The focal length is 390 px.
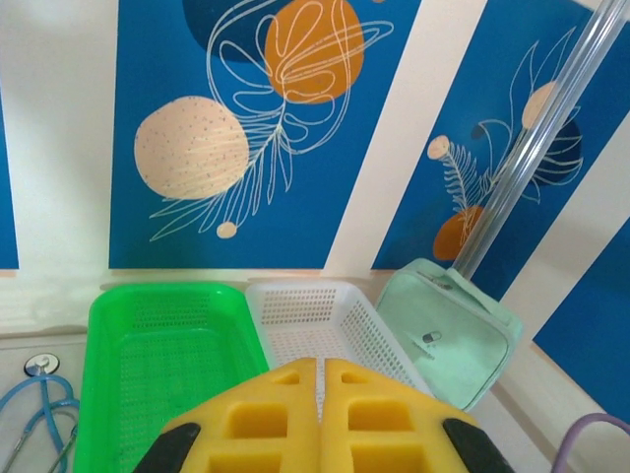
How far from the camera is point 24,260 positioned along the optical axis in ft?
1.943

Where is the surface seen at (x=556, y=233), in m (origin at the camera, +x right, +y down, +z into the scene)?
(0.509, -0.006, 0.811)

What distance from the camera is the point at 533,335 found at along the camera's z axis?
847mm

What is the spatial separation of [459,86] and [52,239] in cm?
73.6

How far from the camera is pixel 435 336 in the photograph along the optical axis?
29.35 inches

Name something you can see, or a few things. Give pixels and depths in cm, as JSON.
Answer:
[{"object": "blue stethoscope", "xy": [46, 412], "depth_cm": 54.7}]

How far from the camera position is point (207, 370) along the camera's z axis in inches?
26.97

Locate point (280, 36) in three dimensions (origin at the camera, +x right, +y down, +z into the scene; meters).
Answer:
(-0.051, -0.284, 0.551)

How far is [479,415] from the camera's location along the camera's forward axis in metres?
0.792

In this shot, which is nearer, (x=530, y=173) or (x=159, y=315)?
(x=159, y=315)

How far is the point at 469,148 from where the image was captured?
80.1cm

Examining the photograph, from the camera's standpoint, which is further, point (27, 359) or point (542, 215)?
point (542, 215)

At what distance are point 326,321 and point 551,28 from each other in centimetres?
73.2

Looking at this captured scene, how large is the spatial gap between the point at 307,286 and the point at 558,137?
61.7 centimetres

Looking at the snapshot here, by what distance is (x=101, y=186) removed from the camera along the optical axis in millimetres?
575

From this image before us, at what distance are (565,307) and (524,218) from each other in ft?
0.692

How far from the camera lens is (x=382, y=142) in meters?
0.715

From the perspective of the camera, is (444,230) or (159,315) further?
(444,230)
